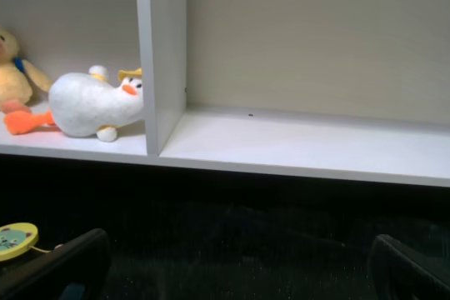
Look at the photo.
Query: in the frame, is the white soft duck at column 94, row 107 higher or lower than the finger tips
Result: higher
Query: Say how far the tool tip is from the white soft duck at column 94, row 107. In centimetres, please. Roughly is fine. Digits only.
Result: 33
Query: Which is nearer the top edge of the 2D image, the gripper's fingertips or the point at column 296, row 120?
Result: the point at column 296, row 120
